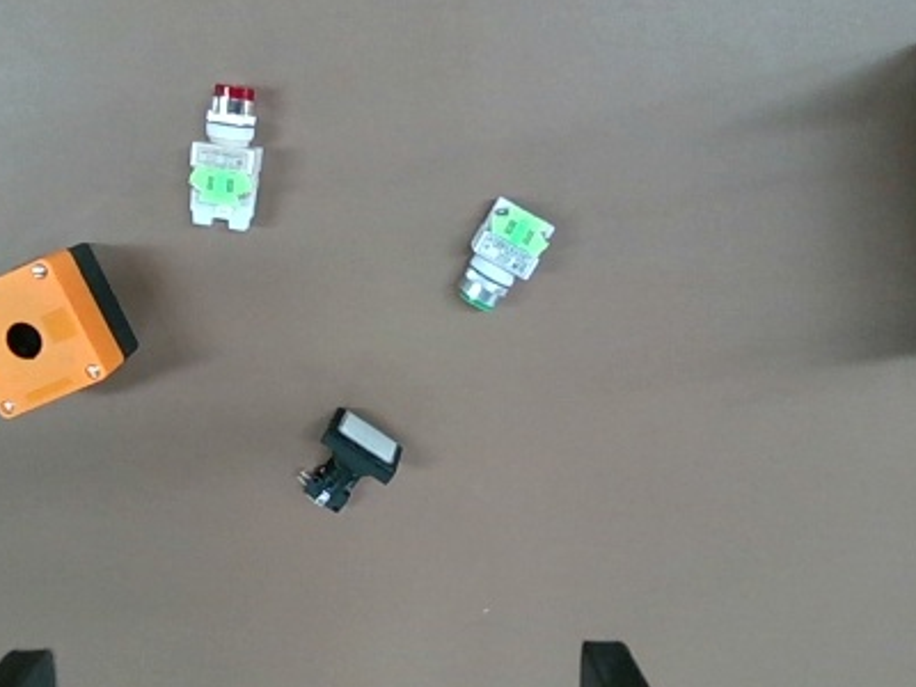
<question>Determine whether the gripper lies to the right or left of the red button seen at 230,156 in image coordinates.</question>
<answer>Right.</answer>
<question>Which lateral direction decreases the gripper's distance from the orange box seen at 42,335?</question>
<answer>Left.</answer>
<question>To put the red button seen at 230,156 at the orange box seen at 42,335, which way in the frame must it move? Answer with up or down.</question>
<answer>Down.</answer>
